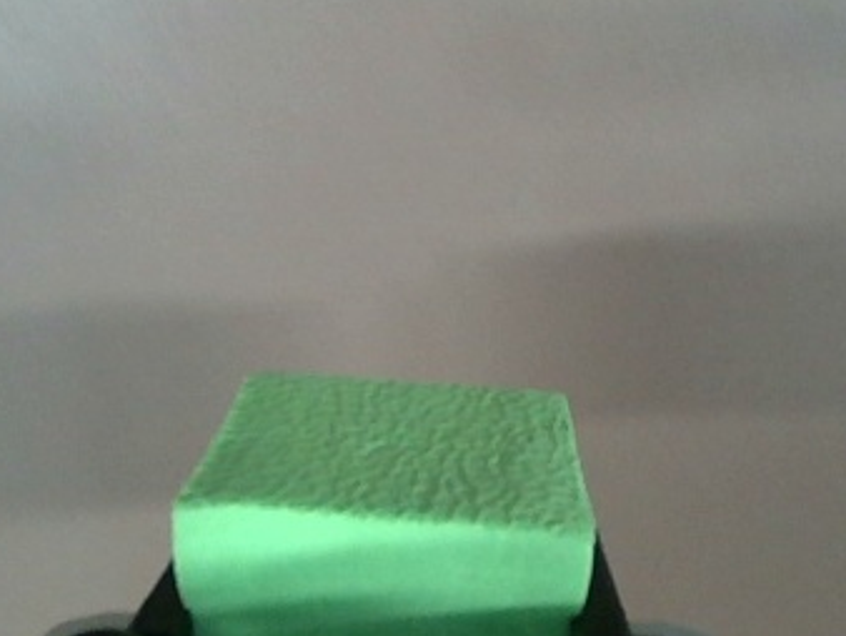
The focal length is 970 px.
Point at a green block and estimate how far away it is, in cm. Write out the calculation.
Location: (384, 537)
Endpoints: (185, 599), (581, 602)
Apparent span = sqrt((581 - 185)^2 + (602 - 599)^2) = 396 px
Real span ≈ 5.2 cm
Depth = focal length * real span / apparent span = 970 * 5.2 / 396 = 12.7 cm
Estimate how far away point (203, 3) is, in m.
0.296
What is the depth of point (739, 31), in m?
0.303
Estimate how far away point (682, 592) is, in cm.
34.5
